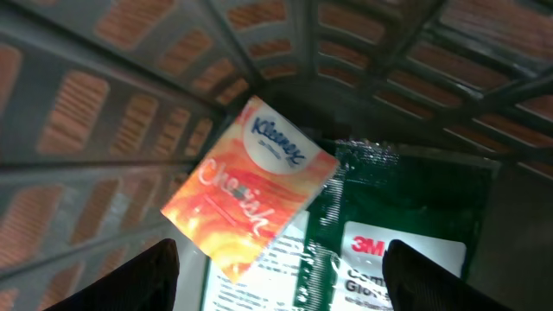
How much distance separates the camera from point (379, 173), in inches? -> The distance from the camera to point (379, 173) is 5.6 in.
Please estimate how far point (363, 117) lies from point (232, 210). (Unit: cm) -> The distance from point (363, 117) to point (232, 210) is 7.9 cm.
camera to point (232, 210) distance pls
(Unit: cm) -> The distance from the camera to point (232, 210) is 12.7 cm.
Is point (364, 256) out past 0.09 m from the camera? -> Yes
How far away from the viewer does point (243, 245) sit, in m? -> The z-distance from the camera to point (243, 245) is 0.126 m.
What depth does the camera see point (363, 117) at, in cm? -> Along the camera's viewing axis, point (363, 117) is 14.2 cm out.
